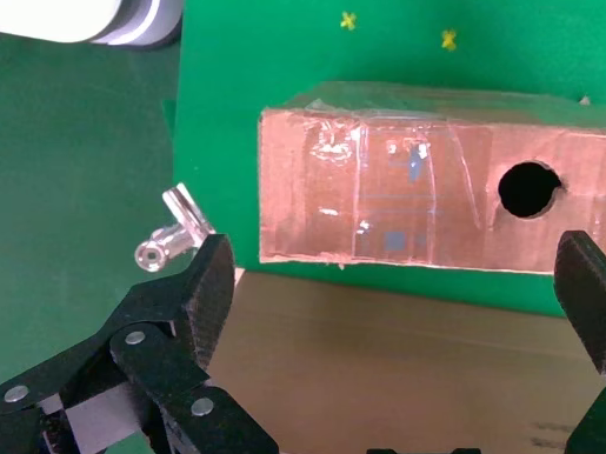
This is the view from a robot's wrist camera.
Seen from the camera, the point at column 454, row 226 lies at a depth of 16cm.
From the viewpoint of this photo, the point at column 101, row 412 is 10cm away.
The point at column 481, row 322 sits 38cm from the camera.
